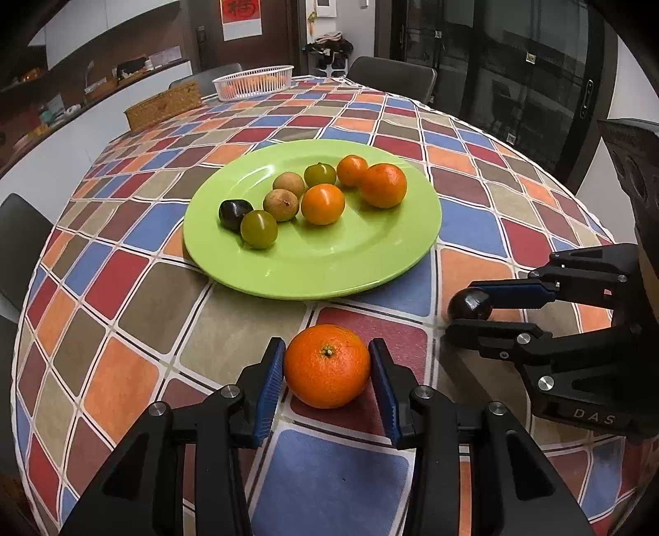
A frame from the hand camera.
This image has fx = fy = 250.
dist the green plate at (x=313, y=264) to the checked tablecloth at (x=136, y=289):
15cm
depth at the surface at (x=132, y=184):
29cm
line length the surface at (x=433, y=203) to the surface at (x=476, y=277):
7cm
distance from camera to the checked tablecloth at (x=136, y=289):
17cm
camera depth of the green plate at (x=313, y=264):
16cm
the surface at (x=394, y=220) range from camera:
19cm
